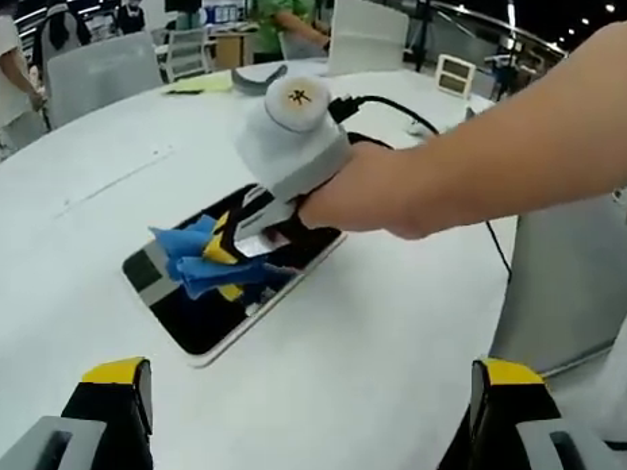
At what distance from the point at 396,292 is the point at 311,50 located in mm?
1597

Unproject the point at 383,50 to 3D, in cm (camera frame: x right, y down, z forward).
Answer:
(36.5, -94.6, 122.2)

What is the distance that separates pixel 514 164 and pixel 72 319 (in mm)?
402

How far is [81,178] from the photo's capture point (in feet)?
1.334

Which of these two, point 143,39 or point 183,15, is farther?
point 183,15

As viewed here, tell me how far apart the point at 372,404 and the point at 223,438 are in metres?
0.125

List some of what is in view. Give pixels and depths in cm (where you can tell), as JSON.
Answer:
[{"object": "round white table", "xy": [60, 258], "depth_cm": 27.2}, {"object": "mirror", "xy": [189, 322]}]

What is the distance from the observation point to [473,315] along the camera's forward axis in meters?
0.281

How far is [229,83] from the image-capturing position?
2.857ft

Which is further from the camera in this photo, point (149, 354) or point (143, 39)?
point (143, 39)

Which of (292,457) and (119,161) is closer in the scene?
(292,457)

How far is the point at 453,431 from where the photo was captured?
7.35 inches

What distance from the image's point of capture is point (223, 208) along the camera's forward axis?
0.362 meters

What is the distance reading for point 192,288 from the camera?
0.263 m

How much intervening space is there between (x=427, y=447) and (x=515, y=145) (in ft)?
0.764

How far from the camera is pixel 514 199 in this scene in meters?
0.133

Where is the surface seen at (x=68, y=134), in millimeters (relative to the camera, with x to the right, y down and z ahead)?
(-722, -304, 575)

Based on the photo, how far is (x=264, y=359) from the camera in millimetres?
230
